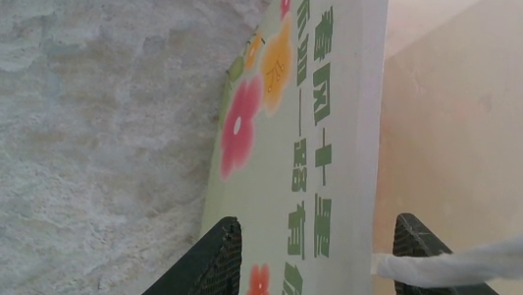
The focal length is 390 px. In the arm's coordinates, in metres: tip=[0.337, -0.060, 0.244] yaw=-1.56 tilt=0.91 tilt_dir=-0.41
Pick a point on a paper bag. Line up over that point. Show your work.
Paper bag: pixel (504, 137)
Going straight down, the gripper lands at: (174, 234)
Offset right in the image ≈ 0.131 m
Offset up in the image ≈ 0.047 m
Image right, in the arm's axes = (cos(yaw), sin(yaw)) = (cos(-1.56), sin(-1.56)) = (0.011, -1.000)
Image up, in the arm's axes = (-sin(yaw), cos(yaw)) = (1.000, 0.011)
Move = offset right × image right + offset up × image up = 0.131 × (0.011, -1.000) + 0.047 × (1.000, 0.011) = (0.048, -0.130) m
New position = tip + move = (0.337, -0.060) + (0.048, -0.130) = (0.385, -0.190) m
Length of the move = √(0.048² + (-0.130)²) = 0.139 m
Lined up before moving (within 0.02 m)? 0.139 ≥ 0.02, so no
